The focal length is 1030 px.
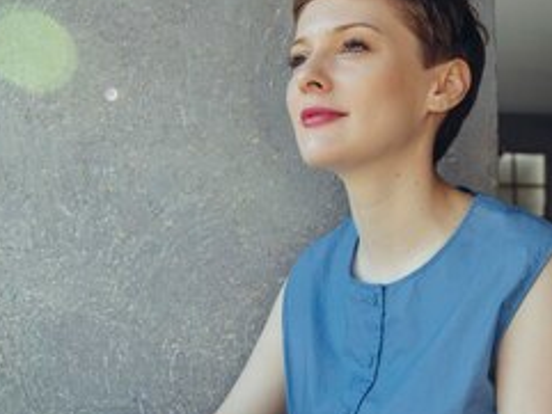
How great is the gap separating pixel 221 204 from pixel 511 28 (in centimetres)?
748

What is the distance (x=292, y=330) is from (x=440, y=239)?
0.26 meters

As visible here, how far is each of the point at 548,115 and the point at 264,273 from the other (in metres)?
11.8

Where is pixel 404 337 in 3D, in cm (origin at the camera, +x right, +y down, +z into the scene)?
(16, 16, 124)

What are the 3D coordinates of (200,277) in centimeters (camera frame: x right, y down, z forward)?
(-12, 11, 165)

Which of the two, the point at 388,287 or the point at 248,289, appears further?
the point at 248,289

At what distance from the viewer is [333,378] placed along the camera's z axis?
131cm

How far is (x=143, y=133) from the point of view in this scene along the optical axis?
1.66m

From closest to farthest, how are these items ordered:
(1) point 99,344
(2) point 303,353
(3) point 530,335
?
(3) point 530,335, (2) point 303,353, (1) point 99,344

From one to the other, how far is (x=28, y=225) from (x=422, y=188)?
2.16 ft

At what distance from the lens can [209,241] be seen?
5.45 feet

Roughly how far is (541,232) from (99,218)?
2.46ft

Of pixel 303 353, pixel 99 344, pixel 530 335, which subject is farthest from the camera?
pixel 99 344

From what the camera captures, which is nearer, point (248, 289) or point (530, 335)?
point (530, 335)

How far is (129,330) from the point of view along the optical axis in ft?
5.37

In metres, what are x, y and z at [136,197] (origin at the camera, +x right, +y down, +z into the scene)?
(-0.22, -0.01, 1.65)

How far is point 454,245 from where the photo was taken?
1247 mm

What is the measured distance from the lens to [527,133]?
12833mm

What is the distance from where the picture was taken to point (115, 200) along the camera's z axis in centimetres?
165

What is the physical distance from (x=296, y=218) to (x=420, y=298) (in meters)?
0.46

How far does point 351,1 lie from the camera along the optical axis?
1310 millimetres

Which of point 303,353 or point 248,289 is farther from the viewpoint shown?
point 248,289

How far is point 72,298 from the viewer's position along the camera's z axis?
5.36 feet
